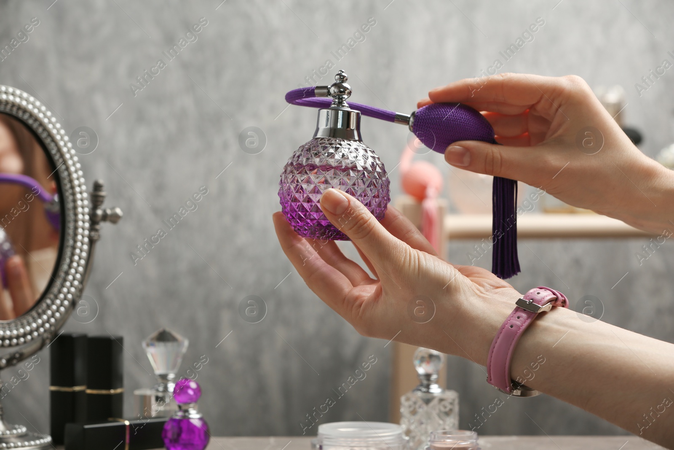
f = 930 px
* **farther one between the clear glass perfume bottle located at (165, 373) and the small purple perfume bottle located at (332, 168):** The clear glass perfume bottle
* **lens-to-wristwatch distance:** 55.6 cm
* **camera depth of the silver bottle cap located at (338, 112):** 61.6 cm
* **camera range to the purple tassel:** 65.1 cm
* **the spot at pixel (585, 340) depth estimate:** 55.2 cm
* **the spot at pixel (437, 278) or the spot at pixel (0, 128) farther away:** The spot at pixel (0, 128)
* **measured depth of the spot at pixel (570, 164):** 66.2 cm
